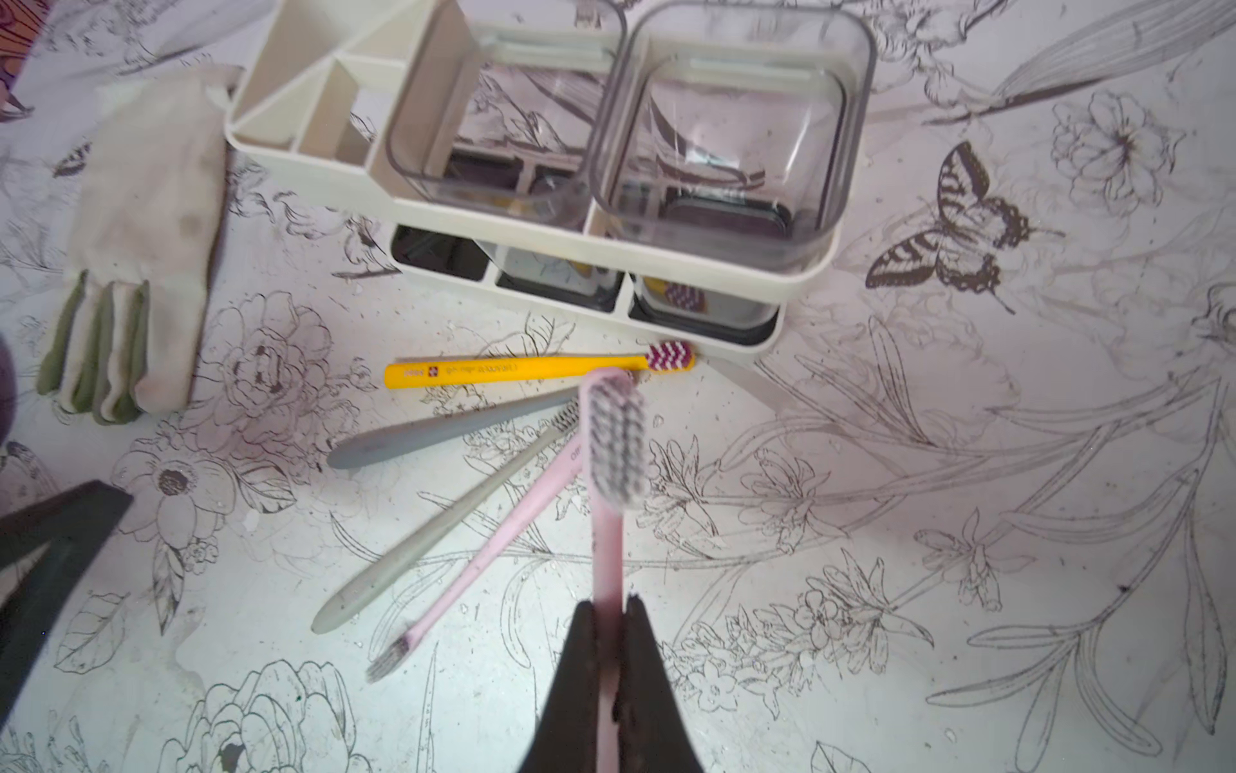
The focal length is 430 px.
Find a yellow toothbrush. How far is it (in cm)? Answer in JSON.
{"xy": [671, 358], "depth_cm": 22.0}
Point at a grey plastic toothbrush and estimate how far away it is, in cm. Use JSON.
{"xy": [383, 444], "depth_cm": 25.2}
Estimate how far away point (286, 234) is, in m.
0.298
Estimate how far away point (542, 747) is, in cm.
6.0
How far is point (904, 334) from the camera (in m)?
0.217
